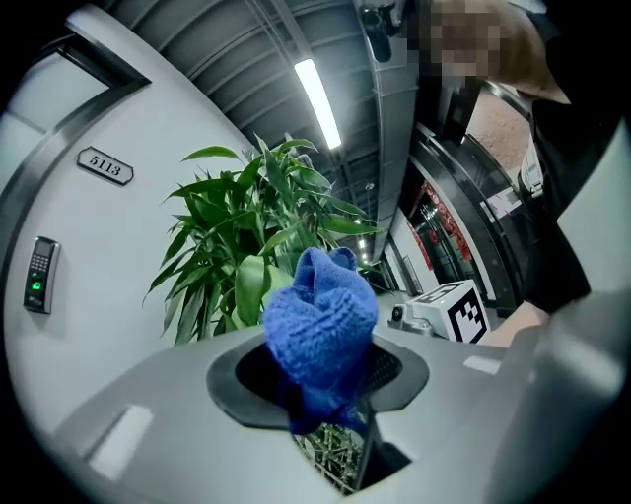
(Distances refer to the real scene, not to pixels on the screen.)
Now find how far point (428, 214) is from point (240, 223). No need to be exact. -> 4.1 m.
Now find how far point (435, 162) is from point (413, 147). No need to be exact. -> 0.5 m.
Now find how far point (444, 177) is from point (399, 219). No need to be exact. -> 2.8 m.
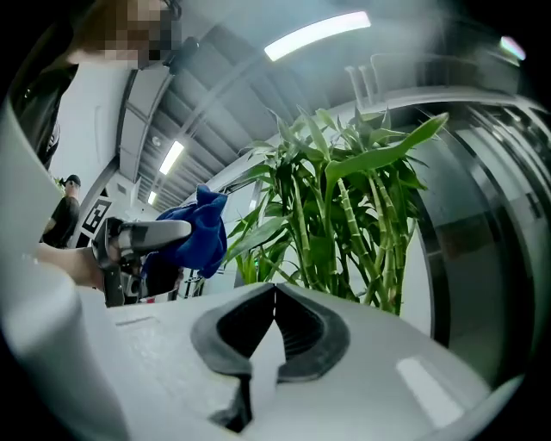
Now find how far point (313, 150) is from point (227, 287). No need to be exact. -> 1.3 m.
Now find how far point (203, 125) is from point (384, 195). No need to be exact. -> 2.7 m.
